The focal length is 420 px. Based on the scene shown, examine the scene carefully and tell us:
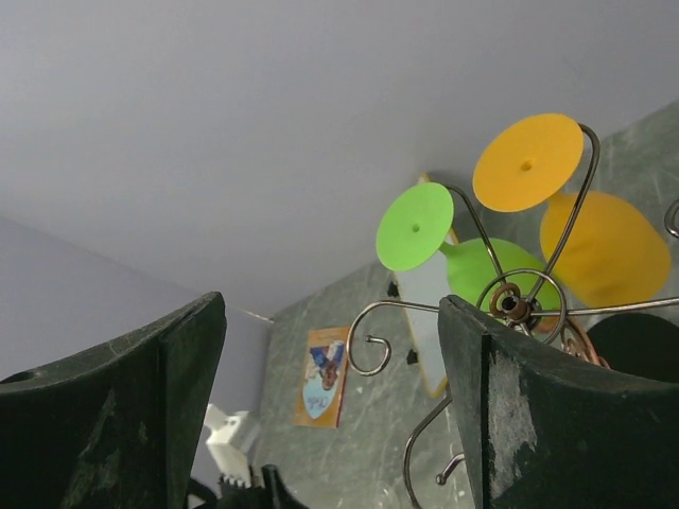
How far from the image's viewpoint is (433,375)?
61.2 cm

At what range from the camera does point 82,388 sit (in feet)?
0.229

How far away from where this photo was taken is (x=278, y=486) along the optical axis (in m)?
0.429

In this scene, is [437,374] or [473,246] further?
[437,374]

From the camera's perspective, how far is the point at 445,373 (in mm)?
579

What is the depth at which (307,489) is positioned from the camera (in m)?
0.745

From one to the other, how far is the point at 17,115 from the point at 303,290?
24.51 inches

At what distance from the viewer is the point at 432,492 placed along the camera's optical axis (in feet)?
1.883

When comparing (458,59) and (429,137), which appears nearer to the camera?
(458,59)

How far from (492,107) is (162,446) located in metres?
0.605

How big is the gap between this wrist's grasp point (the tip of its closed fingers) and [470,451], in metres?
0.065

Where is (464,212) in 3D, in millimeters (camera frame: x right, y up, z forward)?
(213, 71, 762)

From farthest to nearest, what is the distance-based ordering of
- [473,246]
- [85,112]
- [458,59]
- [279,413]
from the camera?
[279,413] → [85,112] → [458,59] → [473,246]

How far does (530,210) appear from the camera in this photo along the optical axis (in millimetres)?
663

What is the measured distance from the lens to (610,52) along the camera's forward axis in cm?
52.0

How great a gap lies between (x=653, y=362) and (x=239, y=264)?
743 mm

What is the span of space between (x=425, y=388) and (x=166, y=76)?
59.0 cm

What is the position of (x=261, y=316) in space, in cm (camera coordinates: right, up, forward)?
(-22.9, -17.3, 111.2)

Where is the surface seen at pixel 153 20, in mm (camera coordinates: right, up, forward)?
(-232, 276, 494)

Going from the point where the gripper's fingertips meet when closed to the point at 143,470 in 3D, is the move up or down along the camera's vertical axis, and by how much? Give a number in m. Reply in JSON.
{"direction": "down", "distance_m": 0.030}

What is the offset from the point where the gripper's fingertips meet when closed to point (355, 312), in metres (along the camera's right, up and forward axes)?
(0.020, -0.109, 0.716)

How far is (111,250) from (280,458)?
0.555 meters

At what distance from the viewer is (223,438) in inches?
16.86

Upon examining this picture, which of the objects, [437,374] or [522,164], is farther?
[437,374]

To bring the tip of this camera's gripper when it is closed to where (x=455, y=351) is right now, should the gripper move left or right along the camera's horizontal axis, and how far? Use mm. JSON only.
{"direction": "right", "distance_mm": 34}

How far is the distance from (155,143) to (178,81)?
0.128 m

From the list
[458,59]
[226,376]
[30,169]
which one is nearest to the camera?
[458,59]
